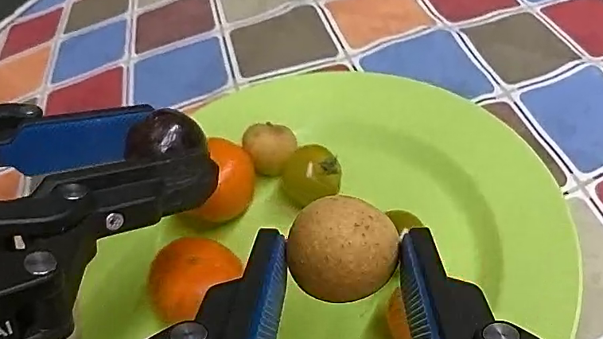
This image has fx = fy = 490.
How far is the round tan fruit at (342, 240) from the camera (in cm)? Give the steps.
Physical size: about 2.7 cm
Edge pixels: (340, 303), (344, 195)
Apparent size = sqrt((344 - 340)^2 + (303 - 195)^2) = 108 px
Depth = focal length * physical size / apparent size = 490 * 2.7 / 108 = 12.2 cm
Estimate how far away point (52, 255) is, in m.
0.085
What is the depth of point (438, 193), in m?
0.228
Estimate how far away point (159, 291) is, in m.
0.171
